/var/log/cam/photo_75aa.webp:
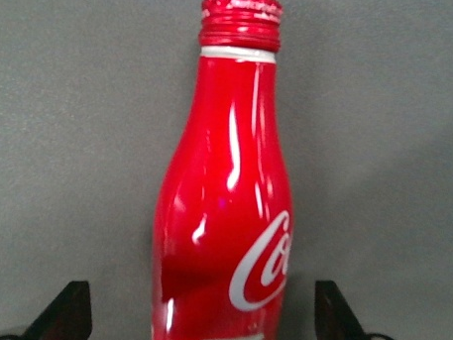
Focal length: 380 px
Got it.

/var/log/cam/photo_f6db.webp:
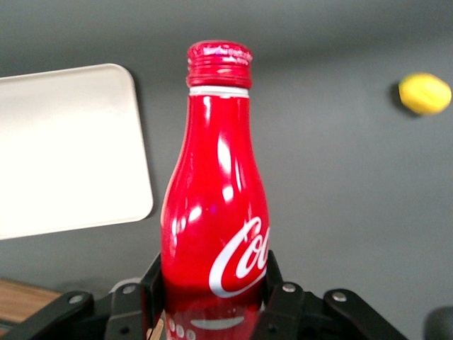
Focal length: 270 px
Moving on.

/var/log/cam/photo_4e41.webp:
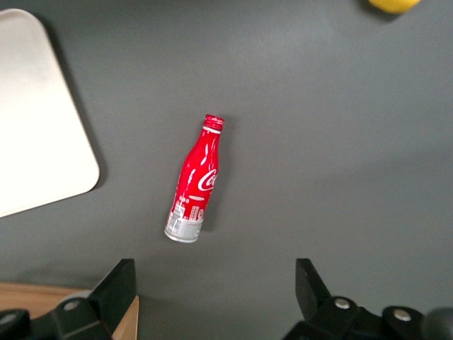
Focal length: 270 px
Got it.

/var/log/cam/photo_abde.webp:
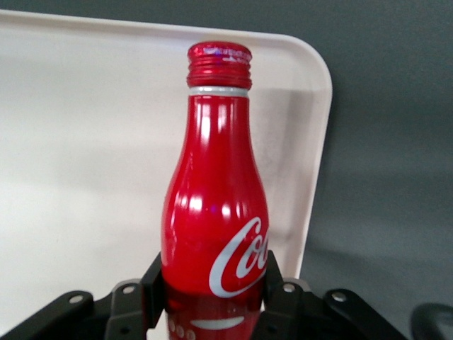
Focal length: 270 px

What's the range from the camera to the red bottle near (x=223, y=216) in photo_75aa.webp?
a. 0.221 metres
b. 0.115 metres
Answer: b
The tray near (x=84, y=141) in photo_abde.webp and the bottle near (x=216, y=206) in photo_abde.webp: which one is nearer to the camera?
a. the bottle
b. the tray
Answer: a
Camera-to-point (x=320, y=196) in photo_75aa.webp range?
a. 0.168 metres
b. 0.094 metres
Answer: a
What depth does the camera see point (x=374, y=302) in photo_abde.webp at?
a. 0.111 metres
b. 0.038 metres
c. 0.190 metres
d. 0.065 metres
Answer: c
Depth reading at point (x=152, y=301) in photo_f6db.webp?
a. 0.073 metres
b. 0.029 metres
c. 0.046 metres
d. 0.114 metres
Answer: d
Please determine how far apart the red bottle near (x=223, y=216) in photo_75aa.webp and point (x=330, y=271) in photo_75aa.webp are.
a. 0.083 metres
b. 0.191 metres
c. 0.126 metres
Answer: a
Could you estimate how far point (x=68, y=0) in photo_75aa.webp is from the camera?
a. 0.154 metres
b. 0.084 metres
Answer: a
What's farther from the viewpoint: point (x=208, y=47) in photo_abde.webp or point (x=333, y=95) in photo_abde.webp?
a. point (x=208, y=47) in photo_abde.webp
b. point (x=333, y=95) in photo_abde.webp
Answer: b
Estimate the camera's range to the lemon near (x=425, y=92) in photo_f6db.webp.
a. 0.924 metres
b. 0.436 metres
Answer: b
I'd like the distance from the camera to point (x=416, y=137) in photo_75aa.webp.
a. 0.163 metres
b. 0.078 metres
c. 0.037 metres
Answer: a
